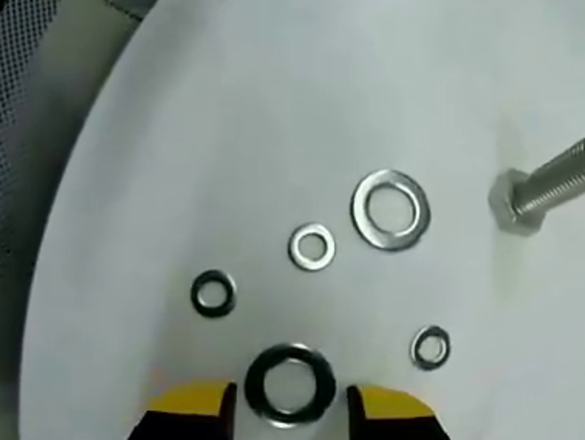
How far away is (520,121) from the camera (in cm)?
15.5

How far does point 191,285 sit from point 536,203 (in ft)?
0.503

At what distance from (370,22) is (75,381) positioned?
251 mm

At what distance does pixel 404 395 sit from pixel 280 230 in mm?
80

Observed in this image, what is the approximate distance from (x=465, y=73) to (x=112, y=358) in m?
0.237

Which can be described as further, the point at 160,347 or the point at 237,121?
the point at 237,121

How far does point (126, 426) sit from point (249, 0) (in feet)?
0.802

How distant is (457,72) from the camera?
0.532 ft

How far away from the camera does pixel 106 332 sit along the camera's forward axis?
12.2 cm

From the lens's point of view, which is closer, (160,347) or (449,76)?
(160,347)

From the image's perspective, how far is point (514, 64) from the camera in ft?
0.554

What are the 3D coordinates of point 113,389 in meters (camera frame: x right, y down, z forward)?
(-0.078, 0.073, 0.115)

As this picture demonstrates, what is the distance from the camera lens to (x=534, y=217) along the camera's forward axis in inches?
4.84

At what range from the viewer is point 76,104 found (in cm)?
19.5

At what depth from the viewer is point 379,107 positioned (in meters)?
0.152

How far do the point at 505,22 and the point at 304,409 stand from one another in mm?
291

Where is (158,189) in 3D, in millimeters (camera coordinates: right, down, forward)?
(-60, -14, 140)

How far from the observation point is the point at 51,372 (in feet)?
0.377

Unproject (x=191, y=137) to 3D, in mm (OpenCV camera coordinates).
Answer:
(-47, -40, 147)

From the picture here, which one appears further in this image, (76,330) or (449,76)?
(449,76)

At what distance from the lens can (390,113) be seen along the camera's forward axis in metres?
0.152
